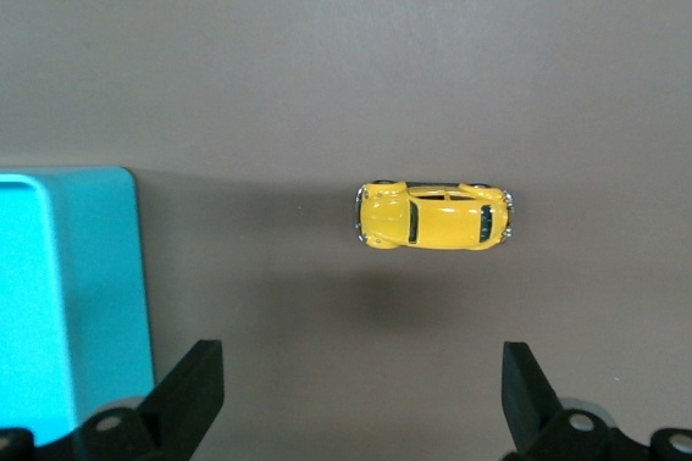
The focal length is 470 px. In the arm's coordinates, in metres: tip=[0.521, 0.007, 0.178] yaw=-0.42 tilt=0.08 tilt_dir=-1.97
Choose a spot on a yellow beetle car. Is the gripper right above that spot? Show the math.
Yellow beetle car: at (432, 216)
Going straight down, the gripper lands at: (378, 224)
Offset right in the image ≈ 0.036 m
Offset up in the image ≈ 0.006 m
Image right, in the arm's axes = (cos(yaw), sin(yaw)) = (cos(-0.42), sin(-0.42)) = (0.913, -0.408)
Image up, in the arm's axes = (-sin(yaw), cos(yaw)) = (0.408, 0.913)
Move = offset right × image right + offset up × image up = 0.036 × (0.913, -0.408) + 0.006 × (0.408, 0.913) = (0.035, -0.009) m
Target = tip + move = (0.521, 0.007) + (0.035, -0.009) = (0.556, -0.002) m
Distance to move = √(0.035² + (-0.009)²) = 0.036 m
Lined up (within 0.02 m)? 0.036 ≥ 0.02, so no
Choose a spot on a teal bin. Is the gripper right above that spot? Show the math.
Teal bin: at (75, 326)
Going straight down, the gripper lands at: (378, 224)
Offset right in the image ≈ -0.171 m
Offset up in the image ≈ -0.037 m
Image right, in the arm's axes = (cos(yaw), sin(yaw)) = (cos(-0.42), sin(-0.42)) = (0.913, -0.408)
Image up, in the arm's axes = (-sin(yaw), cos(yaw)) = (0.408, 0.913)
Move = offset right × image right + offset up × image up = -0.171 × (0.913, -0.408) + (-0.037) × (0.408, 0.913) = (-0.171, 0.036) m
Target = tip + move = (0.521, 0.007) + (-0.171, 0.036) = (0.350, 0.043) m
Distance to move = √((-0.171)² + 0.036²) = 0.175 m
Lined up (within 0.02 m)? 0.175 ≥ 0.02, so no
